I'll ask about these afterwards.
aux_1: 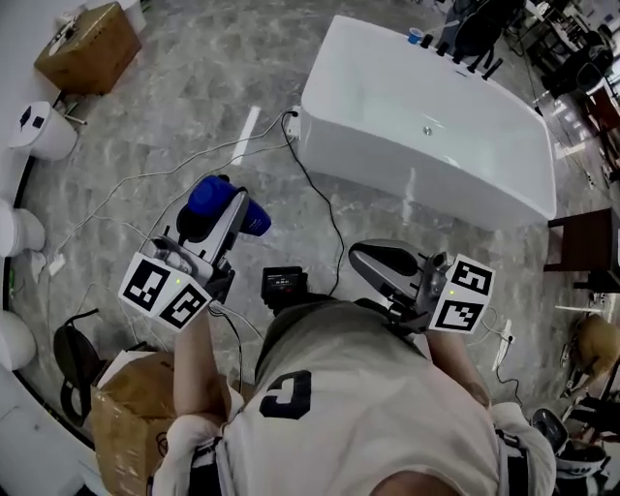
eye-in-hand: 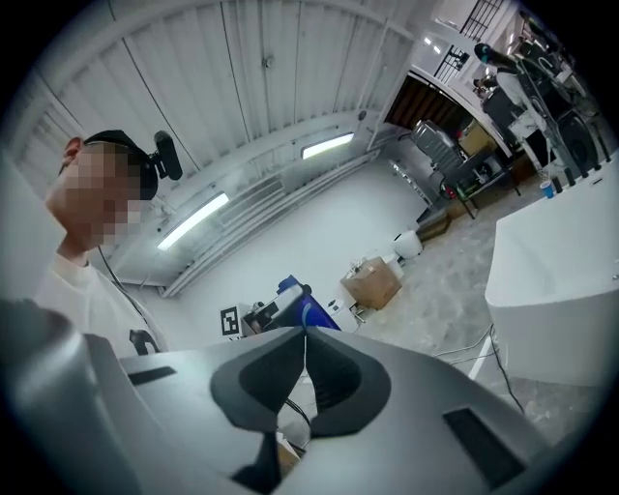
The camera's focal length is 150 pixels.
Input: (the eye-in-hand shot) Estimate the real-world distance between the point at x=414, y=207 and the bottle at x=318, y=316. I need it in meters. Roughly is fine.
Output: 4.7 m
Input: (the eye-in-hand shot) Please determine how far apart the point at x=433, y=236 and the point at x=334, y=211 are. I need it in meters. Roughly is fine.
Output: 2.3 m
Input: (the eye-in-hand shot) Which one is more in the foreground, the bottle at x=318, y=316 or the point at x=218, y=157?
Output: the bottle at x=318, y=316
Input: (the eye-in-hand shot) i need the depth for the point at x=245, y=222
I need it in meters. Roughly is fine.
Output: 2.6 m
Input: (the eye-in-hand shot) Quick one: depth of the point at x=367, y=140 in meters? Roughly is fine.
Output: 3.1 m
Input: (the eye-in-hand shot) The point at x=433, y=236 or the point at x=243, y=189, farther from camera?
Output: the point at x=433, y=236
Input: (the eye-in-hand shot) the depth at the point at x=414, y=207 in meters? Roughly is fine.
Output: 3.5 m
